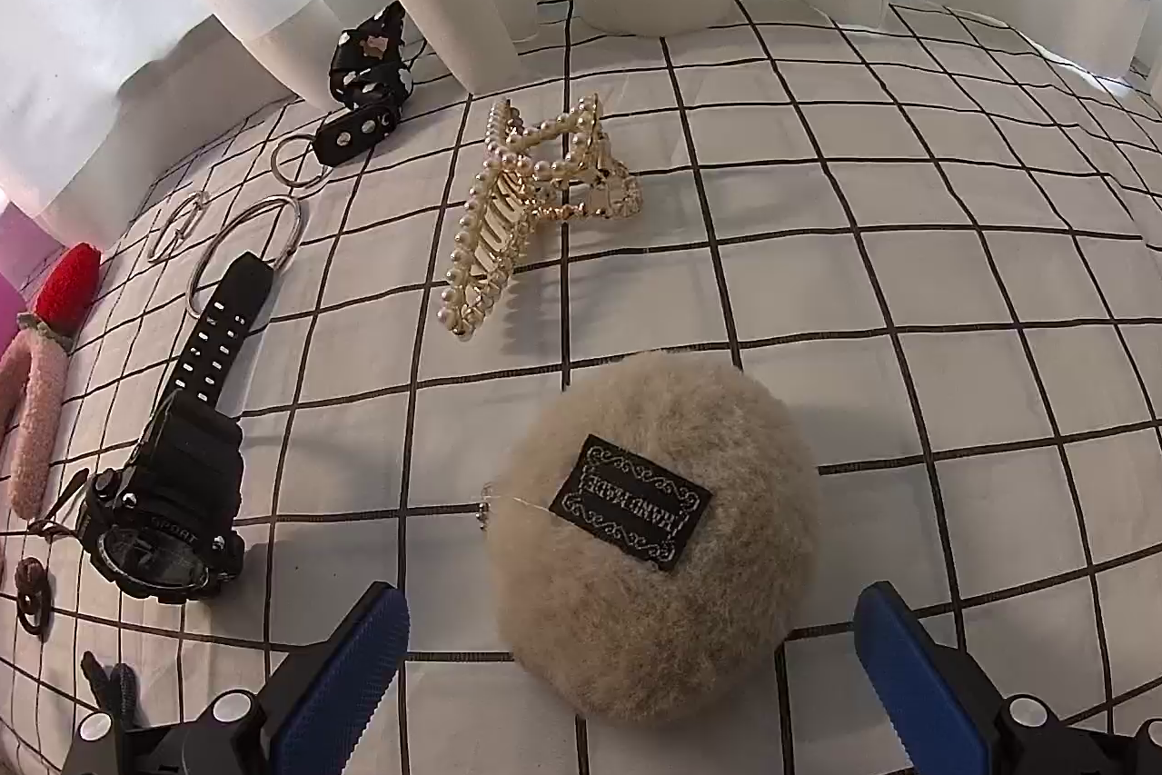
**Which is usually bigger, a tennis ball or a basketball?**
A basketball is bigger than a tennis ball.

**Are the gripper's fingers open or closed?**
Open

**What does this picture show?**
It shows a robot gripper over a checked cloth with a fluffy ball, a hair clip, a watch and other small accessories on it.

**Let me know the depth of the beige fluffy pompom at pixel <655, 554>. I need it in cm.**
9.4

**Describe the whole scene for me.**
A fluffy beige ball with a black label sits between two blue-padded gripper fingers on a white cloth with a black grid pattern. Behind it is a gold hair claw decorated with pearls, and to the left are a black sport watch, some metal rings and a pink fuzzy item with a red tip. White fabric hangs along the back.

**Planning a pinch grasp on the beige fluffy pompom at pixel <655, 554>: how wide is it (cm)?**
6.3

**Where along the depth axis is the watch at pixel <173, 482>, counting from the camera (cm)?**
11.0

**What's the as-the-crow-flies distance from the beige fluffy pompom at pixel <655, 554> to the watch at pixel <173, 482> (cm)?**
12.5

